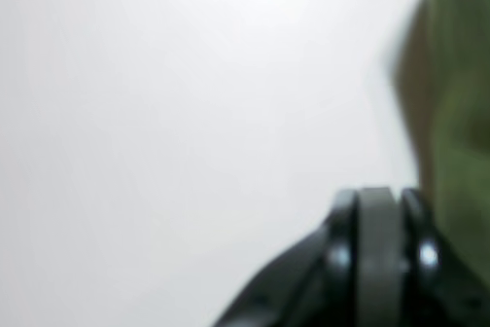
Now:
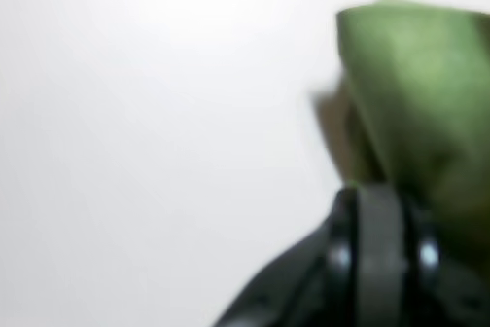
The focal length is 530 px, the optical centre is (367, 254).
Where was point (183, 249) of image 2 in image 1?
[381, 100]
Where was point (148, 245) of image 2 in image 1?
[353, 95]
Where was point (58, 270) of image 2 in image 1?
[280, 115]
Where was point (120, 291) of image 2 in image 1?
[329, 136]
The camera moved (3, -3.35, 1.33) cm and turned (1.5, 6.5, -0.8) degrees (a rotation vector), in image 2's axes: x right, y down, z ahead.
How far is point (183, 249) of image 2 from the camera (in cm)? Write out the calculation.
Same point in image 1: (381, 100)
Lens distortion: small
With the camera's turn undone = (381, 100) rotated by (-1.5, -6.5, 0.8) degrees = (323, 114)
Shift in x = 323 - 183 = 140 px
Pixels from centre = 323 - 367 = -44 px
Depth = (focal length * move right - pixels from centre * move ahead) / shift = (530 * 3 - (-44) * 1.33) / 140 = (1590 - (-58.52)) / 140 = 1648.52 / 140 = 11.8 cm
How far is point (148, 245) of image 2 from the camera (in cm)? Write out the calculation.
Same point in image 1: (353, 95)
Lens distortion: small
With the camera's turn undone = (353, 95) rotated by (-1.5, -6.5, 0.8) degrees = (295, 108)
Shift in x = 295 - 148 = 147 px
Pixels from centre = 295 - 367 = -72 px
Depth = (focal length * move right - pixels from centre * move ahead) / shift = (530 * 3 - (-72) * 1.33) / 147 = (1590 - (-95.76)) / 147 = 1685.76 / 147 = 11.5 cm
